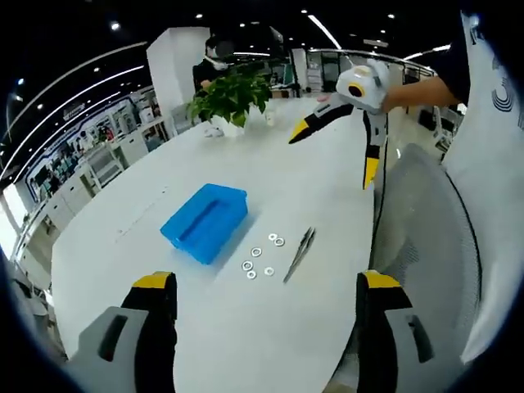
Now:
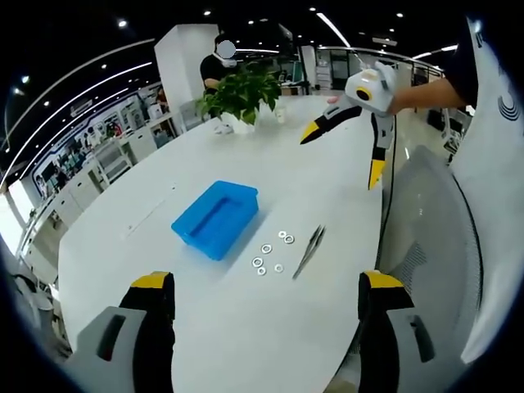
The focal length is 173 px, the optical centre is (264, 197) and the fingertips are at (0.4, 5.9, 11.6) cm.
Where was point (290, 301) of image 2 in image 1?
[281, 305]
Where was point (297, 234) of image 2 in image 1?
[287, 236]
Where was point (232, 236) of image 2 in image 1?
[221, 239]
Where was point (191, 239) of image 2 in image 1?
[180, 243]
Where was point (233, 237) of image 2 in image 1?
[223, 241]
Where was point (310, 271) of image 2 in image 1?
[301, 274]
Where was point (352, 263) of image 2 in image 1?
[344, 264]
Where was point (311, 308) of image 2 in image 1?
[303, 312]
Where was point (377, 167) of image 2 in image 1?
[372, 165]
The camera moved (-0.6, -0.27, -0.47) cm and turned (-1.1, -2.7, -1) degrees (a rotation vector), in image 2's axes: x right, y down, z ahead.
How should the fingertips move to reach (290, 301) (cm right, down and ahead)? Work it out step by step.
Match in image 1: (281, 305)
Lens distortion: too large to triangulate
Depth by eye ≈ 22.9 cm
Right of the camera ≈ 3.9 cm
Down from the camera ≈ 16.1 cm
Offset = (right, down, depth) - fingertips = (3.9, 16.1, 22.9) - (0.4, 5.9, 11.6) = (3.5, 10.2, 11.3) cm
Would the fingertips close on that exact spot? no
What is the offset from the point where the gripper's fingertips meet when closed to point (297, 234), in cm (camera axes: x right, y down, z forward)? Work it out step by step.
Match in image 1: (287, 236)
Lens distortion: small
With the camera's turn undone = (287, 236) rotated by (1.1, 2.7, 1) degrees = (295, 233)
Disparity in x = 295 - 297 = -2 px, too small to triangulate
Depth by eye ≈ 32.6 cm
Right of the camera ≈ 6.4 cm
Down from the camera ≈ 7.3 cm
Offset = (right, down, depth) - fingertips = (6.4, 7.3, 32.6) - (0.4, 5.9, 11.6) = (6.0, 1.4, 21.0) cm
Would the fingertips close on that exact spot? no
